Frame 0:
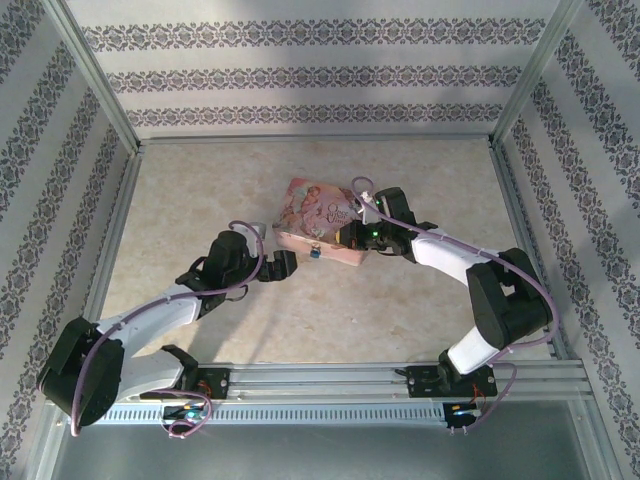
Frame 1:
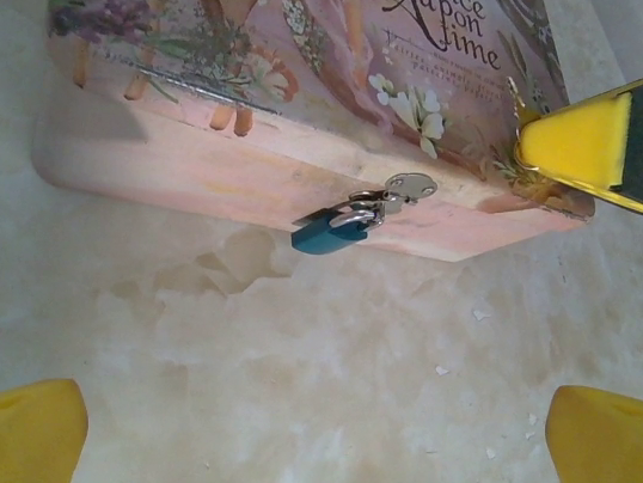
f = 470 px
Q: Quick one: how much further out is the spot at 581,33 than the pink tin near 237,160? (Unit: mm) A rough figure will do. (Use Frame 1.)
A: Approximately 396 millimeters
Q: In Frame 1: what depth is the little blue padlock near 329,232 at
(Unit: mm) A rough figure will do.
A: Approximately 196 millimeters
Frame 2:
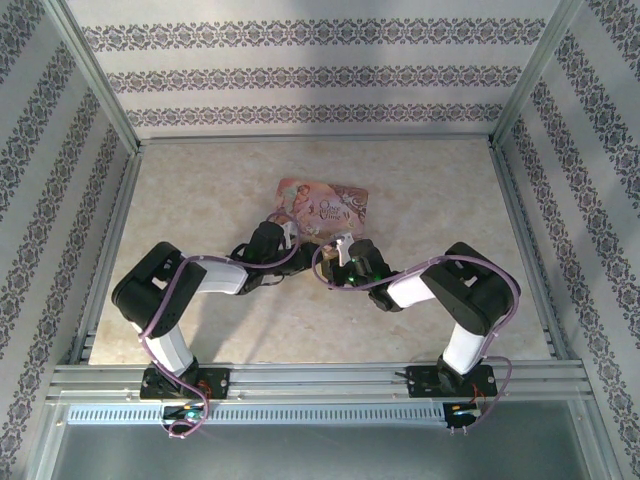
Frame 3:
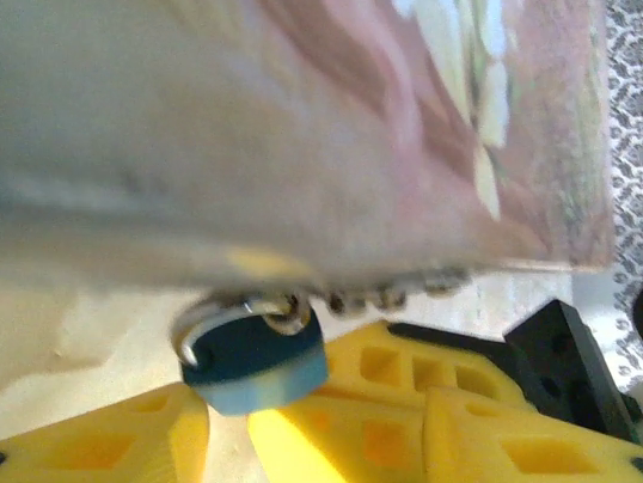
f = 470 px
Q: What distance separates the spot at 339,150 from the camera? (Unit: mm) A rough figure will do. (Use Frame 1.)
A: Approximately 151 millimeters
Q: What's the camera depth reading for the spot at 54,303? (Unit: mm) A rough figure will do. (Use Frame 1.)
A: Approximately 164 millimeters
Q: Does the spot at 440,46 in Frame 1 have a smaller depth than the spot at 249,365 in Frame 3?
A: No
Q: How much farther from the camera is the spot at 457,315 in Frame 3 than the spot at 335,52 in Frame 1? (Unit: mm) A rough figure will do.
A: 111 millimeters
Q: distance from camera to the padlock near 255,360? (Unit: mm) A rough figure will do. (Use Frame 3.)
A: Approximately 85 millimeters
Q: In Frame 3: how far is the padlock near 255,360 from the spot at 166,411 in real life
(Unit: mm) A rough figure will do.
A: Approximately 17 millimeters
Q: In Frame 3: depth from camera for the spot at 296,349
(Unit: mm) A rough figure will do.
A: Approximately 88 millimeters
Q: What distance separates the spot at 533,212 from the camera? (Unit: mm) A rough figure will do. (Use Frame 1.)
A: Approximately 208 millimeters
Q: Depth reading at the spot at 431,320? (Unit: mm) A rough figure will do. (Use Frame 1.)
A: Approximately 268 millimeters
